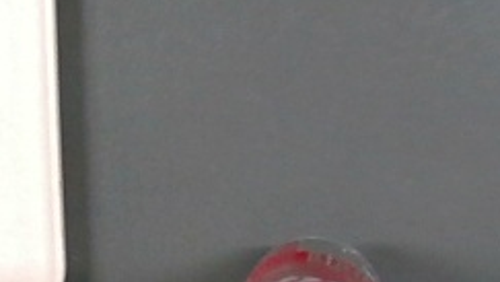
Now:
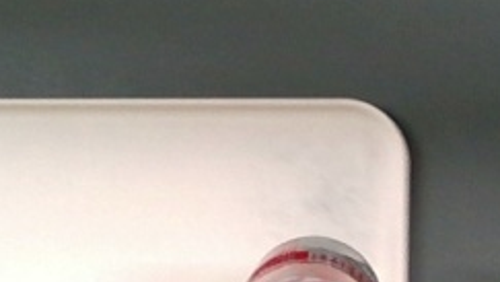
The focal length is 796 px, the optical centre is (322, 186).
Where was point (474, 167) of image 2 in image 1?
out of view
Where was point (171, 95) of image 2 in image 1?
out of view
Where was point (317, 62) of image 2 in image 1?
out of view
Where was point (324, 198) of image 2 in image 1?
out of view
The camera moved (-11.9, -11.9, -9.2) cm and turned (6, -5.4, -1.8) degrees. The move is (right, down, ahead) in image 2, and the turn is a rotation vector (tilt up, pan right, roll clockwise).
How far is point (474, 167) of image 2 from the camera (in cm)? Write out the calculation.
Match in image 1: out of view, so can't triangulate
Estimated depth ≈ 43.3 cm
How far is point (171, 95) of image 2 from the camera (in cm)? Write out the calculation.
Match in image 1: out of view, so can't triangulate
Estimated depth ≈ 44.8 cm
